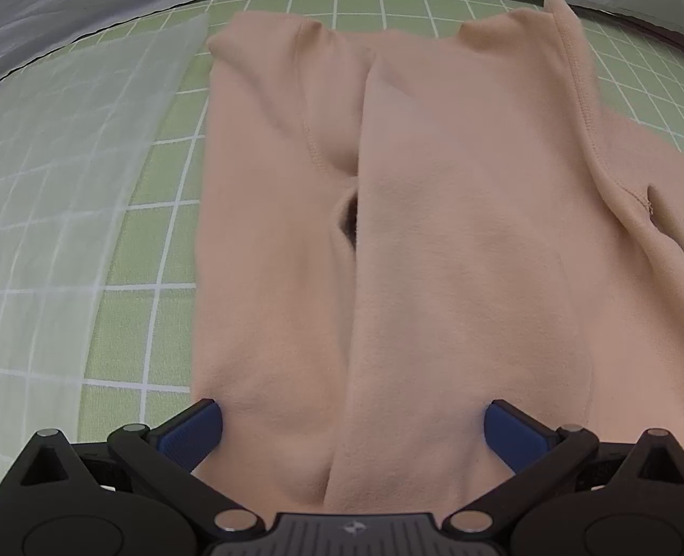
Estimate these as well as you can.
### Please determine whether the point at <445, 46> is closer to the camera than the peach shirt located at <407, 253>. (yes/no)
no

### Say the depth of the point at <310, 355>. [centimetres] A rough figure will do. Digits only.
15

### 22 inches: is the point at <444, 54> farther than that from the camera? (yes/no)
no

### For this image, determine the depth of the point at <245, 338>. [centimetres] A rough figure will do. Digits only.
15

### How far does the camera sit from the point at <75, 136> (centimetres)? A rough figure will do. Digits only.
23

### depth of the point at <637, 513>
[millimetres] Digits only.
47

